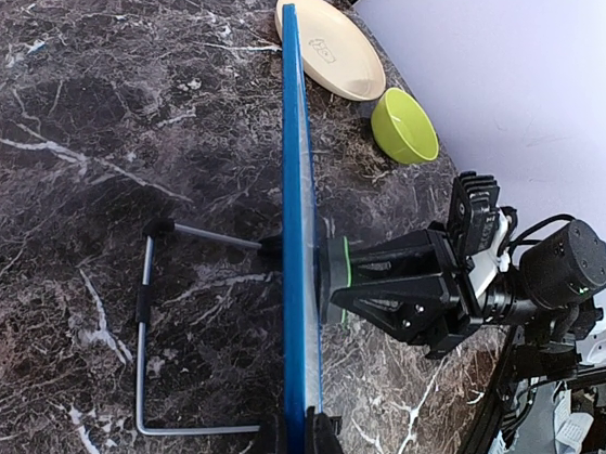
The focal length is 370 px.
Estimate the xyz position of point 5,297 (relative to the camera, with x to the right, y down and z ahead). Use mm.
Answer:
(-188, 44, 180)

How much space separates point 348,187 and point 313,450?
369 mm

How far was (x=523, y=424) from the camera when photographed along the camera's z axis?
53.4 centimetres

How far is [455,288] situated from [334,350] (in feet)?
0.441

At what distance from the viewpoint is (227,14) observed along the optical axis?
1.315 ft

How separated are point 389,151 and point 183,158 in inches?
11.04

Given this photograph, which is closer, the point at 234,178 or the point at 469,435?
the point at 234,178

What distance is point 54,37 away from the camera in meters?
0.250

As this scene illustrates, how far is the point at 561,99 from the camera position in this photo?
1.761 feet

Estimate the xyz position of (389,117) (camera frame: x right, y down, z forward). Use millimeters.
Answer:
(109, -136, 444)

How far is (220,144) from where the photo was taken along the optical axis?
32.9 centimetres

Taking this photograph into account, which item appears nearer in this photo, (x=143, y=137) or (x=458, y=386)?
(x=143, y=137)

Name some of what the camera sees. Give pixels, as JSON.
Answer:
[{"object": "bent wire stand", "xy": [143, 302]}]

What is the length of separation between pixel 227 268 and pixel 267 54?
27.4cm

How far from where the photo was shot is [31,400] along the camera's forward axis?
170 mm

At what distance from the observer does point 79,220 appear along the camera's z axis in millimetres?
229

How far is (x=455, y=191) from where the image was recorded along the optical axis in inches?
9.13

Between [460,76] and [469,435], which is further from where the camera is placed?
[460,76]
